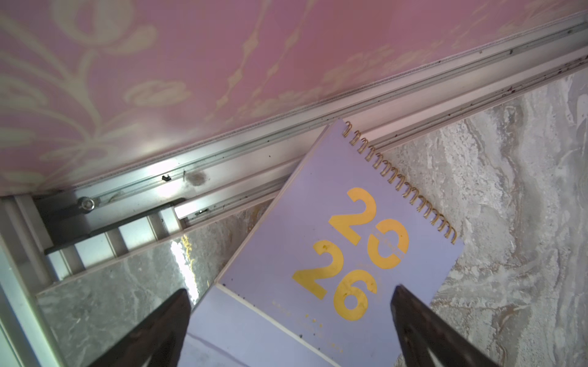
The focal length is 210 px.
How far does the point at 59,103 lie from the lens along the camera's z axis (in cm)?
6.6

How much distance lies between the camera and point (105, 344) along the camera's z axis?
136mm

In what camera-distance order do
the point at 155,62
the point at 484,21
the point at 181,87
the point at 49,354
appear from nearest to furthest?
the point at 155,62
the point at 181,87
the point at 49,354
the point at 484,21

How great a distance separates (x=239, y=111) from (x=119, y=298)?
0.142 meters

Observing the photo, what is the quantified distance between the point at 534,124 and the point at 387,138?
0.158m

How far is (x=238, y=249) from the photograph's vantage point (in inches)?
5.40

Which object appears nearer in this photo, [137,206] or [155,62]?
[155,62]

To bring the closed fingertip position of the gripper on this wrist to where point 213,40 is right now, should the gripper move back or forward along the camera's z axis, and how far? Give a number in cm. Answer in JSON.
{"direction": "back", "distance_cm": 3.0}

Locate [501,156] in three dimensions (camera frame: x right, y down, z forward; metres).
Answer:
(0.203, -0.021, 0.199)

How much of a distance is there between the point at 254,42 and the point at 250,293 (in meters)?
0.134

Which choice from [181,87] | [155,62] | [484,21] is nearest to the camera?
[155,62]

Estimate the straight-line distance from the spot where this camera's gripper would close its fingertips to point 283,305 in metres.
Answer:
0.057

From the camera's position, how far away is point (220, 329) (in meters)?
0.144

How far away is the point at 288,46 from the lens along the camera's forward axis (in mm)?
85

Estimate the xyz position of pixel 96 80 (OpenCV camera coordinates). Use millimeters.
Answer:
(-59, -29, 62)

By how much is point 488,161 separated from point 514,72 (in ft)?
0.497

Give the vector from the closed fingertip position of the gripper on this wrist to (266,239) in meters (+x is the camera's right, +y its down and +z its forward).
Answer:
(-0.017, -0.014, 0.043)

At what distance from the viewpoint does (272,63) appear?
0.094m

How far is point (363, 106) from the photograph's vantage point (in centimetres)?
22.1

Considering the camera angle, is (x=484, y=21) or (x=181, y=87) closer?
(x=181, y=87)

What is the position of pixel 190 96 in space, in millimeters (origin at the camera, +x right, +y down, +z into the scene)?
(-47, -36, 95)

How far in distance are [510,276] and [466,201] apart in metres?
0.093

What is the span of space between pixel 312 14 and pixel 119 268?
0.174 meters

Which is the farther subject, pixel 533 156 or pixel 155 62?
pixel 533 156

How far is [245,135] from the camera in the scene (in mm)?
194

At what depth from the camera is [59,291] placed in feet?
0.426

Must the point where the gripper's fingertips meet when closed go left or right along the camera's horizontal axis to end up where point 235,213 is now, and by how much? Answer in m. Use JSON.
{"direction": "left", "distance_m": 0.041}
